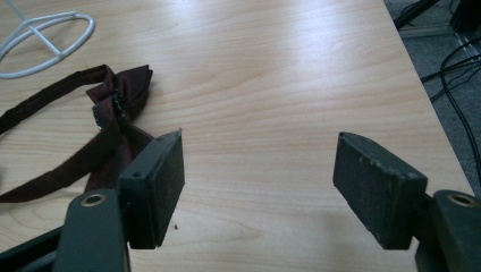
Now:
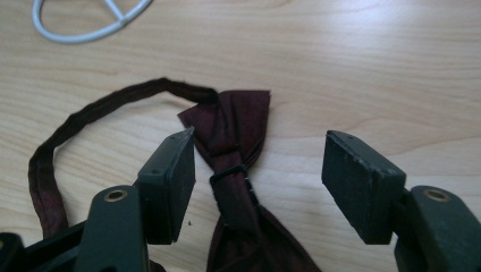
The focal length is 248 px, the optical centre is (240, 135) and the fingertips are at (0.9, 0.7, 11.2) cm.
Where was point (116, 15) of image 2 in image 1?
[54, 52]
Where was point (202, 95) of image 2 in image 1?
[100, 73]
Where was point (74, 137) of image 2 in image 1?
[12, 130]
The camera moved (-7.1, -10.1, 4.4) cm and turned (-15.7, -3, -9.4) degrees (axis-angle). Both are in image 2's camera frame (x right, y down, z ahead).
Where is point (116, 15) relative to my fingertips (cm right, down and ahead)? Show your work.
Same point in image 1: (54, 52)
Lens distortion: small
With the camera's turn undone = (54, 52) rotated by (15.7, 3, 9.4) degrees = (69, -62)
Disparity in y = -62 - 15 = -77 px
Pixels from centre = -62 - 135 = -197 px
Depth = (focal length * move down - pixels from centre * move ahead) / disparity = (248 * (-10.1) - (-197) * 4.4) / (-77) = (-2504.8 - (-866.8)) / (-77) = -1638 / (-77) = 21.3 cm
Right of the camera: about -10.8 cm
Down from the camera: about -10.4 cm
From the fingertips = (right, down, depth) - fingertips = (-10.8, -10.4, 21.3) - (0.9, 0.7, 11.2) = (-11.7, -11.1, 10.1) cm
Is that point where the fingertips would close? no
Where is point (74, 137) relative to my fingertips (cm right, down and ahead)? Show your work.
Same point in image 1: (12, 130)
Lens distortion: small
With the camera's turn undone = (12, 130) rotated by (15.7, 3, 9.4) degrees = (31, 24)
Disparity in y = 24 - 137 = -113 px
Pixels from centre = 24 - 135 = -111 px
Depth = (focal length * move down - pixels from centre * move ahead) / disparity = (248 * (-10.1) - (-111) * 4.4) / (-113) = (-2504.8 - (-488.4)) / (-113) = -2016.4 / (-113) = 17.8 cm
Right of the camera = (x - centre x) * depth / focal length = (74 - 240) * 17.8 / 248 = -11.9 cm
Down from the camera = (y - centre y) * depth / focal length = (137 - 135) * 17.8 / 248 = 0.1 cm
From the fingertips = (right, down, depth) - fingertips = (-11.9, 0.1, 17.8) - (0.9, 0.7, 11.2) = (-12.8, -0.6, 6.6) cm
Is that point where the fingertips would close? no
